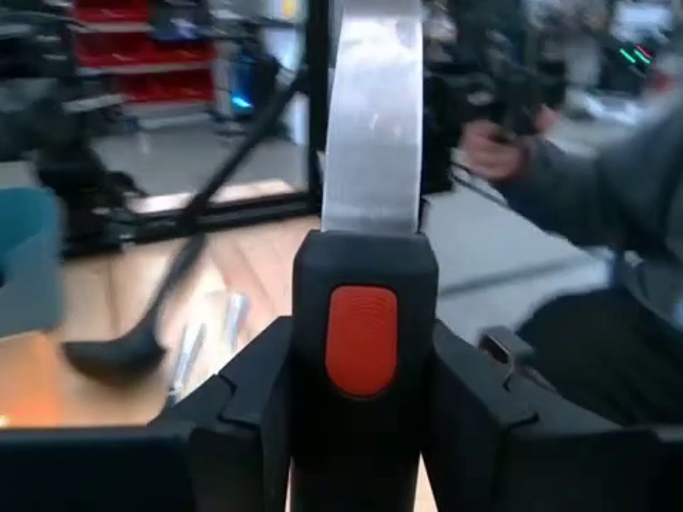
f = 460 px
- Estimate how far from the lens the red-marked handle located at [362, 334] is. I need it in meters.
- 0.082 meters
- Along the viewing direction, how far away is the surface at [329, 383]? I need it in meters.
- 0.083 meters
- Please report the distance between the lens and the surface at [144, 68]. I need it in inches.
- 133.6 inches
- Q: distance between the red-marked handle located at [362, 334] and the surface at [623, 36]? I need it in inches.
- 198.6 inches
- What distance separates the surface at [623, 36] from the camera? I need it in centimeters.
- 409.3 centimeters
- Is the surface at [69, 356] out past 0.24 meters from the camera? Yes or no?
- Yes
